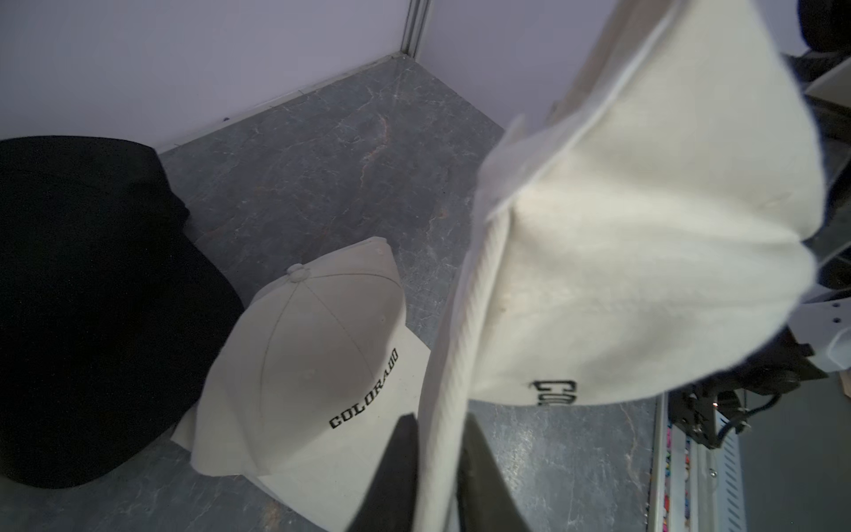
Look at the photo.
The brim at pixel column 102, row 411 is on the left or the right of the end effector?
left
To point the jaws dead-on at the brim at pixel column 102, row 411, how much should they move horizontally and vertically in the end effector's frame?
left by 23.8cm, down by 10.1cm
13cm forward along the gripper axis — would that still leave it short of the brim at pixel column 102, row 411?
no
